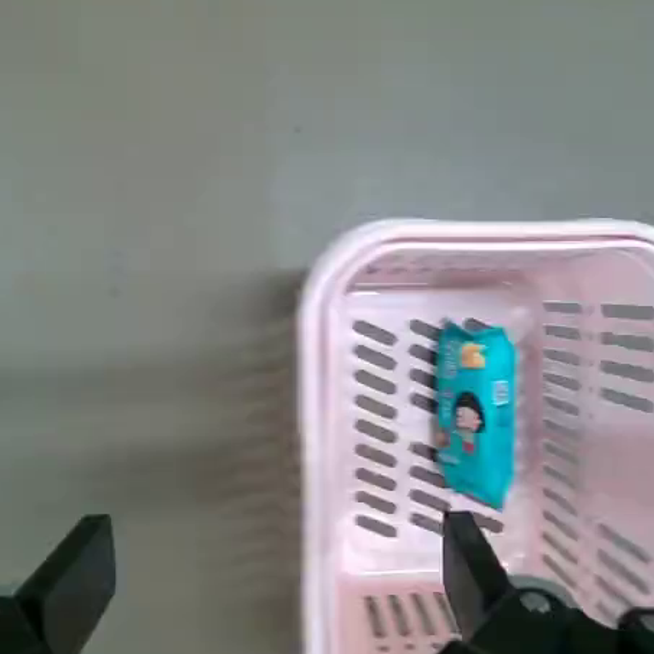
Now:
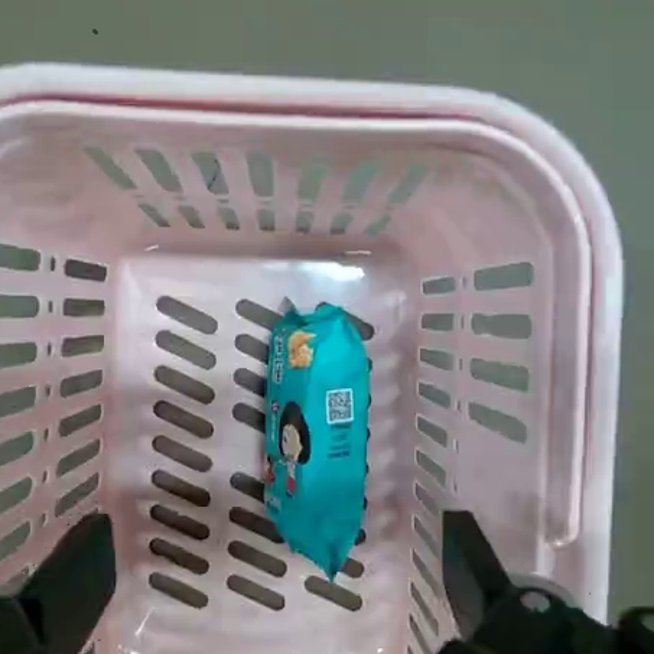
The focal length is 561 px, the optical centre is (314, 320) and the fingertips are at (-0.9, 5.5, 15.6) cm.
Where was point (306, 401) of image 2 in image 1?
[481, 391]
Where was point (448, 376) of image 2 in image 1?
[576, 369]
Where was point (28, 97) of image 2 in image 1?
[389, 240]
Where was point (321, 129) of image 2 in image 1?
[535, 249]
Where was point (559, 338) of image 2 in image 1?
out of view
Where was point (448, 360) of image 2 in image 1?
[576, 359]
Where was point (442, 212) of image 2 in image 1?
[581, 270]
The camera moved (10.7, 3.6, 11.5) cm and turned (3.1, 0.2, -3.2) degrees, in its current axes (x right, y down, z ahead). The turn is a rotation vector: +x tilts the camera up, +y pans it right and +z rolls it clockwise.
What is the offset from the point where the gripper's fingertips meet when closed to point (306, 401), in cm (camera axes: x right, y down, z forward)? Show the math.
In image 1: (481, 391)
Lens distortion: small
Corrected for the turn = (481, 391) rotated by (-3.1, -0.2, 3.2) degrees = (475, 431)
Disparity in x = 475 − 306 = 169 px
Pixels from centre = 475 − 314 = 161 px
Depth = (focal length × move right − pixels from centre × move ahead) ÷ disparity = (561 × 10.7 − 161 × 11.5) ÷ 169 = (6002.7 − 1851.5) ÷ 169 = 4151.2 ÷ 169 = 24.6 cm
Right of the camera = (x − centre x) × depth ÷ focal length = (306 − 314) × 24.6 ÷ 561 = -0.4 cm
Down from the camera = (y − centre y) × depth ÷ focal length = (401 − 320) × 24.6 ÷ 561 = 3.6 cm
Offset = (right, down, depth) − fingertips = (-0.4, 3.6, 24.6) − (-0.9, 5.5, 15.6) = (0.5, -1.9, 9.0) cm
Would the fingertips close on that exact spot? no
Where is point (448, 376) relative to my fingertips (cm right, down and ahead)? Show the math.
In image 1: (576, 369)
Lens distortion: small
Corrected for the turn = (576, 369) rotated by (-3.1, -0.2, 3.2) degrees = (571, 414)
Disparity in x = 571 − 448 = 123 px
Pixels from centre = 571 − 314 = 257 px
Depth = (focal length × move right − pixels from centre × move ahead) ÷ disparity = (561 × 10.7 − 257 × 11.5) ÷ 123 = (6002.7 − 2955.5) ÷ 123 = 3047.2 ÷ 123 = 24.8 cm
Right of the camera = (x − centre x) × depth ÷ focal length = (448 − 314) × 24.8 ÷ 561 = 5.9 cm
Down from the camera = (y − centre y) × depth ÷ focal length = (376 − 320) × 24.8 ÷ 561 = 2.5 cm
Offset = (right, down, depth) − fingertips = (5.9, 2.5, 24.8) − (-0.9, 5.5, 15.6) = (6.8, -3.0, 9.2) cm
Would the fingertips close on that exact spot? no
